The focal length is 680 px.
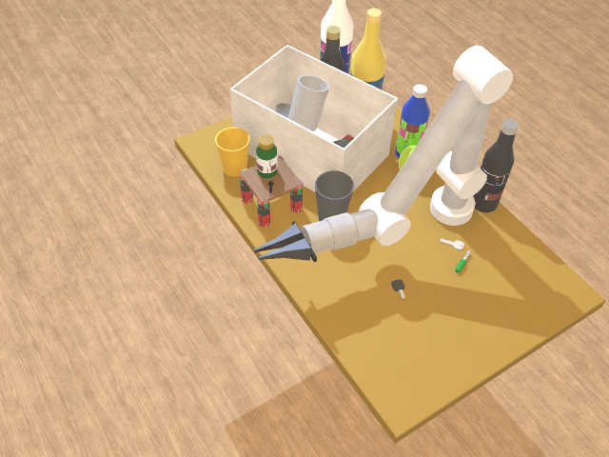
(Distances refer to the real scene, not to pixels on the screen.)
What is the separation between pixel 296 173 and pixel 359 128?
199 mm

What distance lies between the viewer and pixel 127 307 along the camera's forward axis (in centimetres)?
225.0

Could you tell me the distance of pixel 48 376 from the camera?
2.087m

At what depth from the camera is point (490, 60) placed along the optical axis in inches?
44.97

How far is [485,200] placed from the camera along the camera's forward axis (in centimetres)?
143.8

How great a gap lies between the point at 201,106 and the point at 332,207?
1678mm

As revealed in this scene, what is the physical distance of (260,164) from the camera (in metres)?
1.381

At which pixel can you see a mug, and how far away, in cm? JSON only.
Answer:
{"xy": [308, 101], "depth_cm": 142.2}

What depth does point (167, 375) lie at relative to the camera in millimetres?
2097

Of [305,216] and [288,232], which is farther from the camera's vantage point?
[305,216]

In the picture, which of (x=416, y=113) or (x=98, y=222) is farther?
(x=98, y=222)

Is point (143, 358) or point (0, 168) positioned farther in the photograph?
point (0, 168)

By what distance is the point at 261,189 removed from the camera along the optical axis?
4.550ft

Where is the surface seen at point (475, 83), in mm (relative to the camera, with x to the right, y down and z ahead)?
(289, -246, 1145)

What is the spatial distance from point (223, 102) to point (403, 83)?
806mm

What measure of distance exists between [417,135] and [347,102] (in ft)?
0.581

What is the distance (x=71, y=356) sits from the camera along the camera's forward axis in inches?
83.93

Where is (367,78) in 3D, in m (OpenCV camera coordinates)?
(0.140, -0.332, 1.496)
